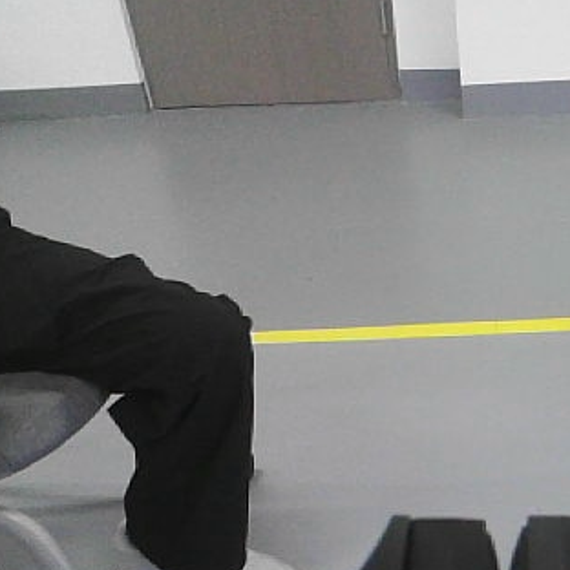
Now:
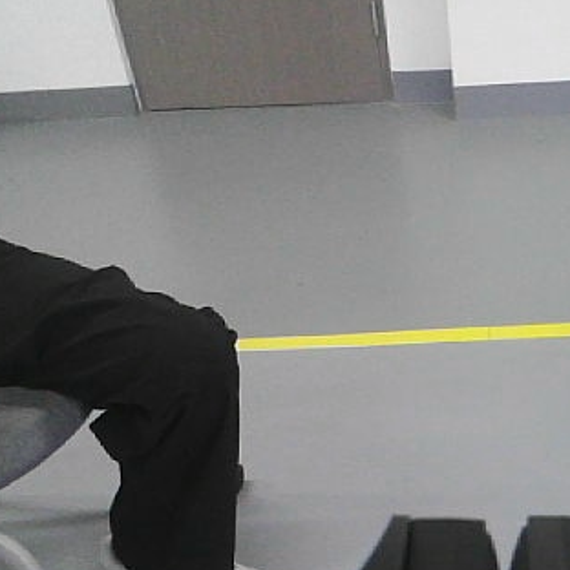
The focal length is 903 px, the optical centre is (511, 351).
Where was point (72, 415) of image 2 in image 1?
[90, 399]
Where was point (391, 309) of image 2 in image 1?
[399, 304]
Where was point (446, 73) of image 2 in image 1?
[454, 72]
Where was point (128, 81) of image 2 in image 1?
[139, 79]
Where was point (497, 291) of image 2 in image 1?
[504, 286]
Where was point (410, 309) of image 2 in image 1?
[417, 304]
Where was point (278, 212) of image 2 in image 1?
[287, 209]
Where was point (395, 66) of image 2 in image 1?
[403, 65]
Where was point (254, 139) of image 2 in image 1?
[264, 137]
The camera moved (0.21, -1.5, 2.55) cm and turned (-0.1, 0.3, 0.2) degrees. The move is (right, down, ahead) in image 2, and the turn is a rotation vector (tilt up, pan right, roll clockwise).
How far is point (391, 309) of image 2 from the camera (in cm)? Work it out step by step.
Same point in image 1: (399, 304)
Lens distortion: small
Without the rotation = (399, 304) rotated by (0.1, -0.3, -0.2) degrees = (394, 303)
Shift in y = 303 - 309 = -6 px, too small to triangulate
Depth by eye: about 201.4 cm
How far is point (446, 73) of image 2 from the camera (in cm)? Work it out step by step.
Same point in image 1: (454, 72)
Lens distortion: small
Without the rotation = (454, 72) rotated by (0.1, -0.3, -0.2) degrees = (448, 70)
Shift in y = 70 - 73 = -3 px, too small to triangulate
Depth by eye: about 325.9 cm
